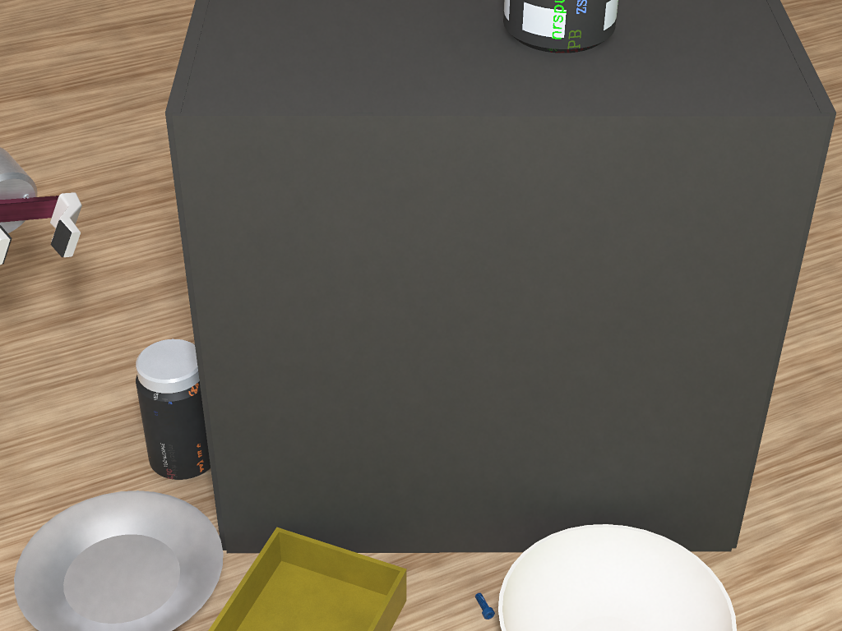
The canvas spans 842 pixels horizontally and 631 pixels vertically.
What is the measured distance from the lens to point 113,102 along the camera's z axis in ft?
5.459

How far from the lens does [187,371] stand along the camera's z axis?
1.091 metres

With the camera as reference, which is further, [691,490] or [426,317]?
[691,490]

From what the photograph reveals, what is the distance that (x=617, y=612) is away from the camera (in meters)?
1.043

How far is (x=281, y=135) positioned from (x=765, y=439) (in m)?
0.578

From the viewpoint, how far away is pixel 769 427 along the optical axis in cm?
121.4

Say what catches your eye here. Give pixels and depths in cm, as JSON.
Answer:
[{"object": "jar", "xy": [173, 409], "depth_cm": 109.8}, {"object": "plate", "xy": [119, 565], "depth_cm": 107.6}]

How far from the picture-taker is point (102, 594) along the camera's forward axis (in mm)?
1053

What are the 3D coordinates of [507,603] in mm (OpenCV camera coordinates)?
(65, 216, 1005)

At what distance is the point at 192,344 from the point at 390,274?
26.8 centimetres

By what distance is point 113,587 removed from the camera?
1.059 meters

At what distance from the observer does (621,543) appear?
1.053m

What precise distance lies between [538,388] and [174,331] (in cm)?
46.8

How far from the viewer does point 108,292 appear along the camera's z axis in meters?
1.363

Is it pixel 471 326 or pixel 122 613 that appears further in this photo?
pixel 122 613

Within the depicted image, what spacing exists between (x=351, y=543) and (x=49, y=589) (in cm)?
24.0

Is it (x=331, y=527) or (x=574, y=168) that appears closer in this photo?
(x=574, y=168)

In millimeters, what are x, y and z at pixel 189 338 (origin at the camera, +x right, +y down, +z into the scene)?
(-226, 22, 1307)
